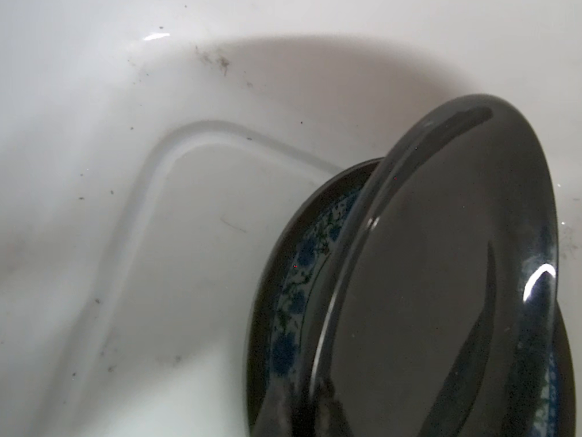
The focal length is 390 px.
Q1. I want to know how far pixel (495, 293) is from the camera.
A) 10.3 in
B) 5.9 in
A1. B

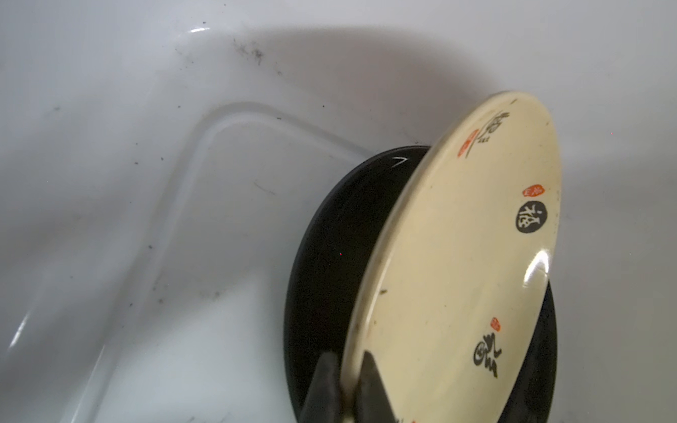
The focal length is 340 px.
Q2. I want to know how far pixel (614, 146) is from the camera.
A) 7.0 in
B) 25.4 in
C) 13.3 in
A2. A

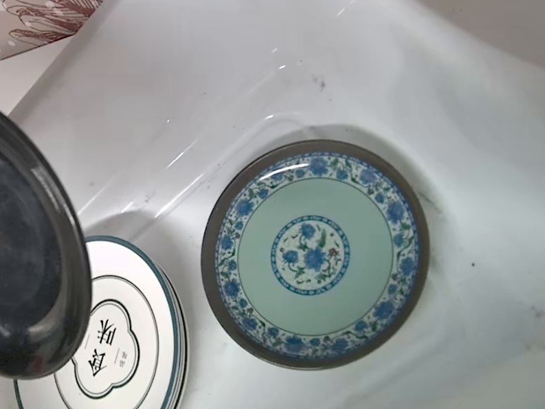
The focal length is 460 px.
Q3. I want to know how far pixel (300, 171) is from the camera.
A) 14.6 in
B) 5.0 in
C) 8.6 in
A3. A

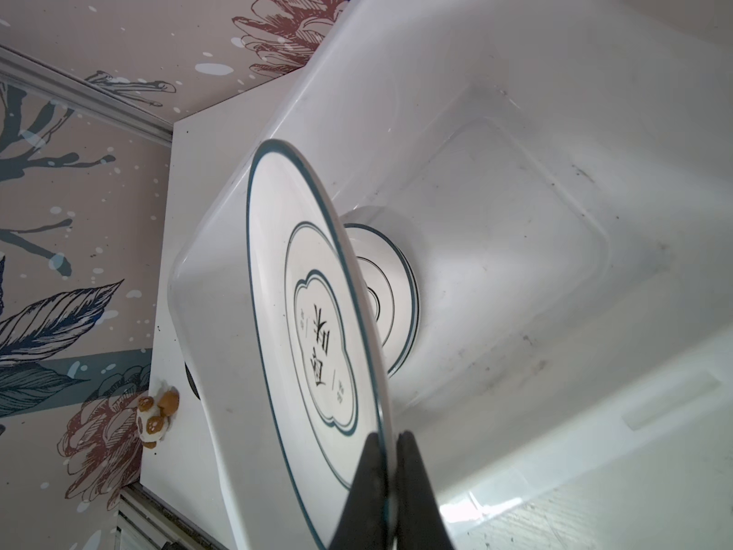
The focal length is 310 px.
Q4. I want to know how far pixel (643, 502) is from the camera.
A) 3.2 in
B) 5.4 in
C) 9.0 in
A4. C

